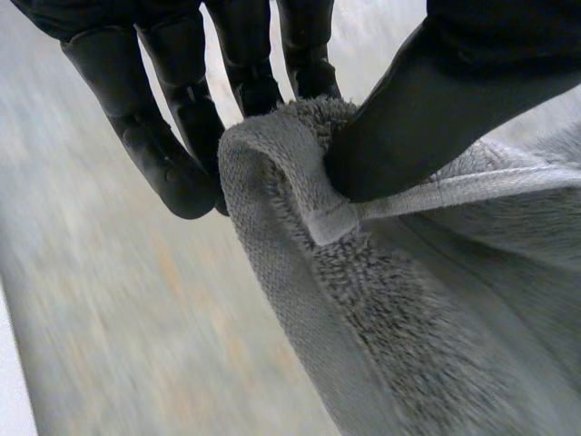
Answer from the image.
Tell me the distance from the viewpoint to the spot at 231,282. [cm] 55.5 cm.
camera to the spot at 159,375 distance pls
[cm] 52.3 cm.
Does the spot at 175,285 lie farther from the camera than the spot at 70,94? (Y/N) N.
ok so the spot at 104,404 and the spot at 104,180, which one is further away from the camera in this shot The spot at 104,180.
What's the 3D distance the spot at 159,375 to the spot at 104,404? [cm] 9.0 cm.
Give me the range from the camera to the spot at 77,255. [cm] 58.2 cm.
